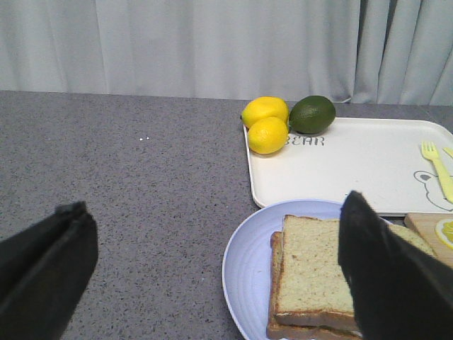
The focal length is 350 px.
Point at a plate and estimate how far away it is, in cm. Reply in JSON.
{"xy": [245, 265], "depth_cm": 37.3}
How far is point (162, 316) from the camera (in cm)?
32.9
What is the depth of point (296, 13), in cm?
66.2
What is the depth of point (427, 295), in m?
0.069
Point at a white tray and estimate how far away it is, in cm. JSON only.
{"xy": [371, 157], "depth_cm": 58.3}
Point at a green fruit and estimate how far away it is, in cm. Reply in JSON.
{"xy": [312, 115], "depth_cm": 59.7}
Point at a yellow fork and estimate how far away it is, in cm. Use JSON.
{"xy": [429, 152], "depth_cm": 59.4}
